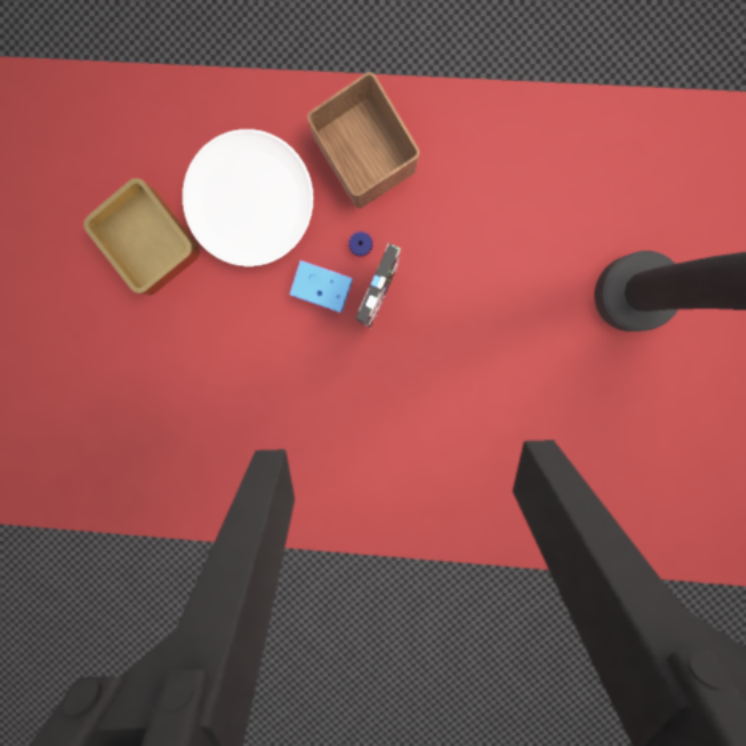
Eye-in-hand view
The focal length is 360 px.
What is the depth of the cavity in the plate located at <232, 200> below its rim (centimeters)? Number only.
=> 1.0
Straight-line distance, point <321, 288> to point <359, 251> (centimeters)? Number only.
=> 6.2
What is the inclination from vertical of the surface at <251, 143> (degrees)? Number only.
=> 61
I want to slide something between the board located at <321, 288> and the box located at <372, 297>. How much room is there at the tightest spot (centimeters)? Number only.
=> 2.7
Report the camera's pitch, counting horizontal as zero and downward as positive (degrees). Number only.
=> 85
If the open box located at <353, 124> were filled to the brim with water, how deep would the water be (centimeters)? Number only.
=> 3.3
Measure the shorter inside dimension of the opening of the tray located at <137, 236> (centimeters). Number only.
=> 7.9
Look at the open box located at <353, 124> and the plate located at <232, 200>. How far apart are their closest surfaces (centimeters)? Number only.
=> 2.6
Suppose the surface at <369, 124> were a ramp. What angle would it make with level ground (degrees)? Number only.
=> 0
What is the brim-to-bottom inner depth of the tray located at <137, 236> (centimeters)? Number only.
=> 1.3
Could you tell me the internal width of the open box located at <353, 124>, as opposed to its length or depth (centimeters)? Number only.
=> 7.9
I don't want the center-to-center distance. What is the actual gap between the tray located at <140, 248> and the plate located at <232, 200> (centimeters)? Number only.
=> 0.7
